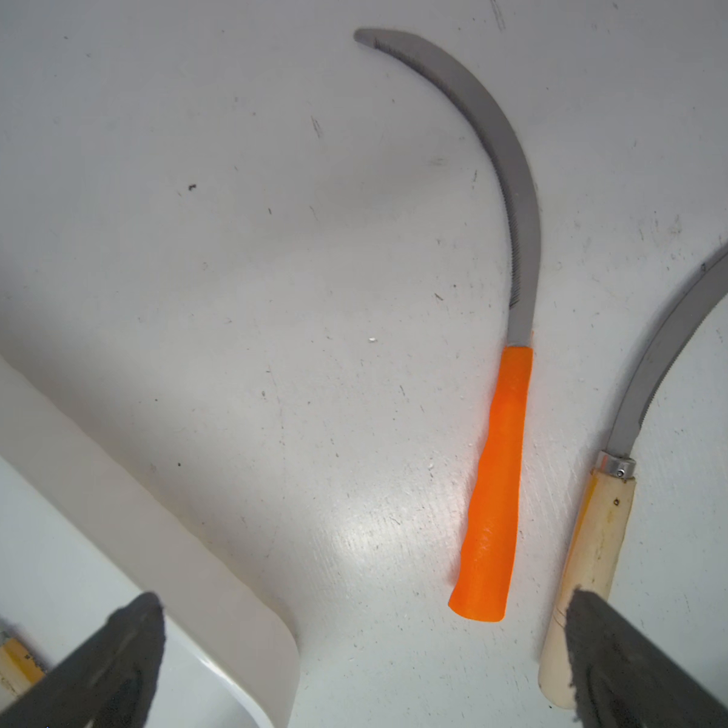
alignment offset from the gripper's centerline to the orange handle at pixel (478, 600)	7.4 centimeters right and 11.1 centimeters down.
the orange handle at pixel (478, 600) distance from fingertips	15.9 centimeters.
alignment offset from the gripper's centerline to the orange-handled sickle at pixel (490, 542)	7.9 centimeters right and 8.1 centimeters down.
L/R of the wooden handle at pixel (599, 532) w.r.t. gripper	Right.
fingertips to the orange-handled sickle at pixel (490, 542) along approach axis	9.5 centimeters.
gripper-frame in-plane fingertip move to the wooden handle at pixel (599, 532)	12.8 centimeters right and 6.7 centimeters down.
